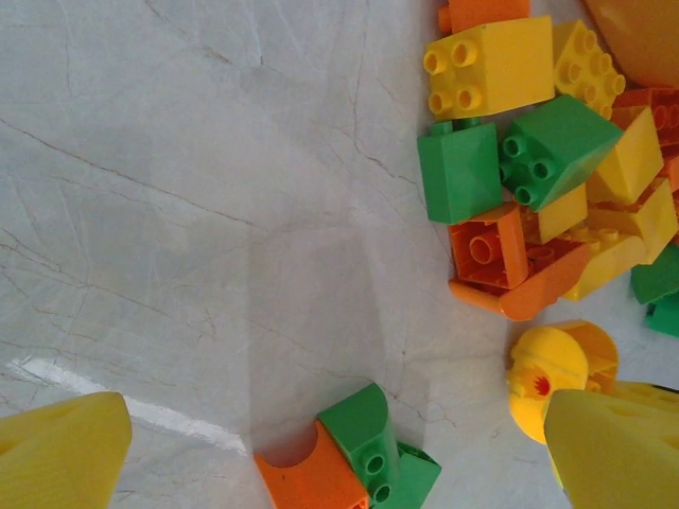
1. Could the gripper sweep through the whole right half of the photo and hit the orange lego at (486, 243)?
Yes
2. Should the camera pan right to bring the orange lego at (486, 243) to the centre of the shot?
Yes
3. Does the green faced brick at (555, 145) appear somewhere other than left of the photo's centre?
Yes
